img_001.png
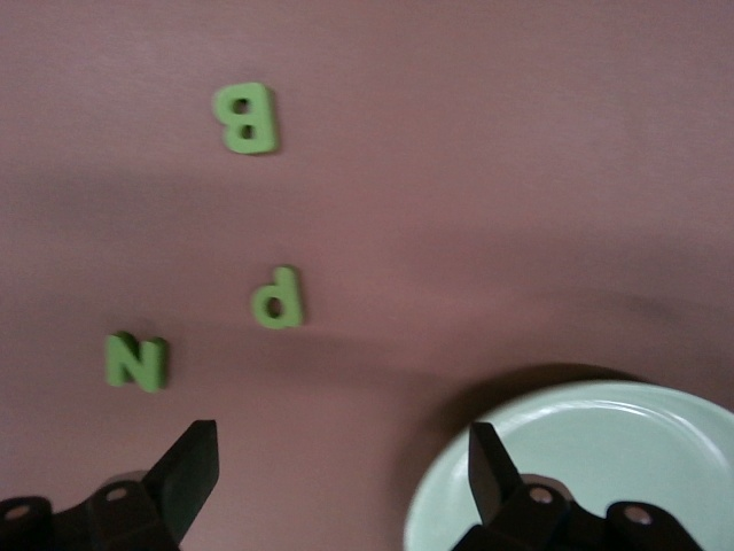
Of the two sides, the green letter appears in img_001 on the left.
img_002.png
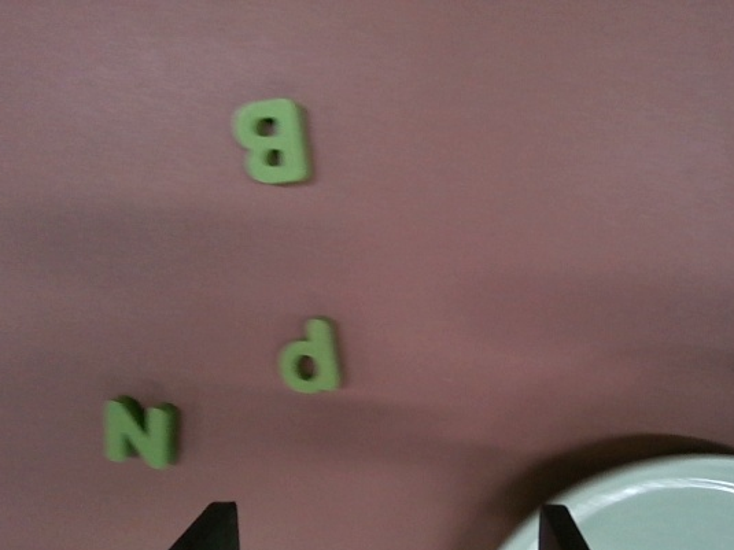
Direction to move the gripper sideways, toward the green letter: left.
